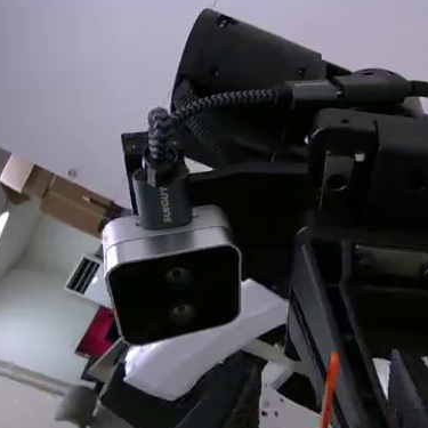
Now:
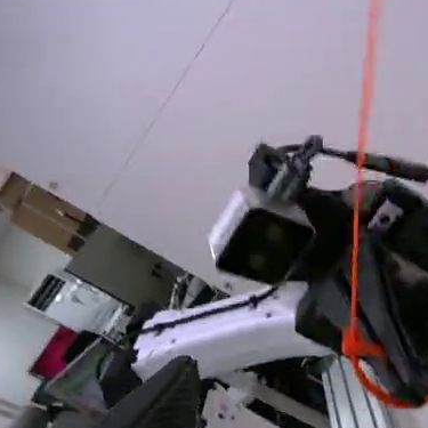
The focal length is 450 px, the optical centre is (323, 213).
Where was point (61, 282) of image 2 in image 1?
[96, 265]
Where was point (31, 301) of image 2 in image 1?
[70, 285]
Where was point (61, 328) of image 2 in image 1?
[101, 308]
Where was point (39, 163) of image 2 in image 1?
[55, 151]
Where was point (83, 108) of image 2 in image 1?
[93, 89]
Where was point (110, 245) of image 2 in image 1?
hidden
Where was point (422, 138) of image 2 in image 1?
out of view
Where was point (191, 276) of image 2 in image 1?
hidden
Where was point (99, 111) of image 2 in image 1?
[110, 90]
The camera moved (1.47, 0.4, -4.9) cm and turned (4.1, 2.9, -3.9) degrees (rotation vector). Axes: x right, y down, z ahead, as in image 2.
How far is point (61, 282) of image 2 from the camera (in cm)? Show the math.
In image 1: (96, 265)
Lens distortion: small
With the camera's turn undone = (96, 265) rotated by (-4.1, -2.9, 3.9) degrees = (60, 283)
Disparity in x = 60 − 61 = -1 px, too small to triangulate
Depth ≈ 503.3 cm
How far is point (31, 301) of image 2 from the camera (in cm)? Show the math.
In image 1: (70, 285)
Lens distortion: small
With the camera's turn undone = (70, 285) rotated by (-4.1, -2.9, 3.9) degrees = (30, 302)
Disparity in x = 30 − 31 = -1 px, too small to triangulate
Depth ≈ 496.2 cm
